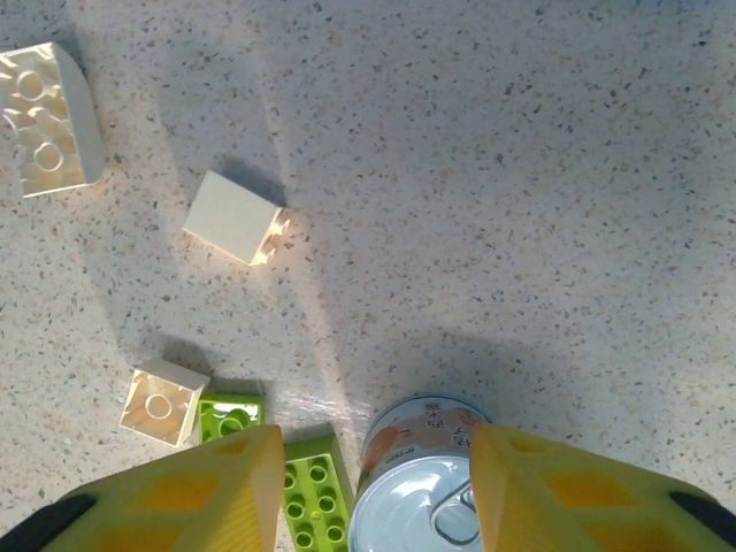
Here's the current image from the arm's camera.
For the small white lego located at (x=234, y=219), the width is 4 cm.
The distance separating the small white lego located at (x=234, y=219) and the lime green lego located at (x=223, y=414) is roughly 10 cm.
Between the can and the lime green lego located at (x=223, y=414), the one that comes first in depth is the can.
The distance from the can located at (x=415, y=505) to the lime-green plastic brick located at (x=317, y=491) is 7 cm.
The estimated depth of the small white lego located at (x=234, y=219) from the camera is 21 cm.
